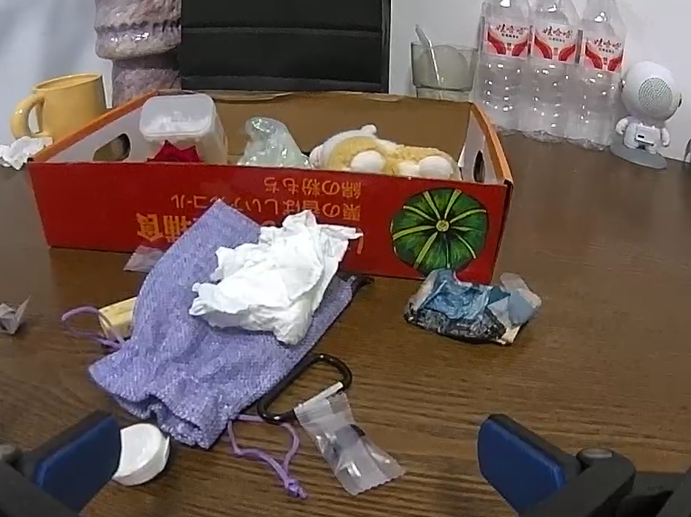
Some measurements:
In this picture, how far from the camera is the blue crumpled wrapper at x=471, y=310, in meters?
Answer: 0.296 meters.
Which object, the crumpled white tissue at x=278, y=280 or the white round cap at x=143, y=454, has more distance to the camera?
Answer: The crumpled white tissue.
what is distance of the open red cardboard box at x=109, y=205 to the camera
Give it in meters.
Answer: 0.366 meters.
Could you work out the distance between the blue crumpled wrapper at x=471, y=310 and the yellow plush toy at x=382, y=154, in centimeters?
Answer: 15.8 centimeters.
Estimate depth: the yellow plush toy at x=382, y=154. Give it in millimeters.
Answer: 402 millimeters.
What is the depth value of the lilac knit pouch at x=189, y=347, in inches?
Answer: 10.2 inches.
